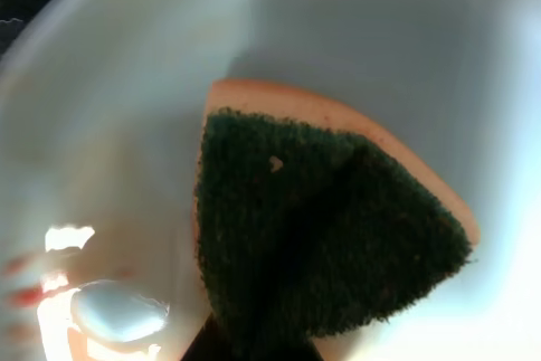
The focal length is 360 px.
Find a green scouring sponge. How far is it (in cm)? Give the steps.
Location: (335, 229)
Endpoints: (300, 90), (358, 327)
Size in pixels = sqrt((358 - 300)^2 + (327 - 90)^2) = 244 px
True size ≈ 7.1 cm
Depth = focal length * true size / size in pixels = 360 * 7.1 / 244 = 10.5 cm
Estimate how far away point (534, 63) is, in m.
0.099
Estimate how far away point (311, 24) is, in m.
0.092
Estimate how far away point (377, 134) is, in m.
0.102
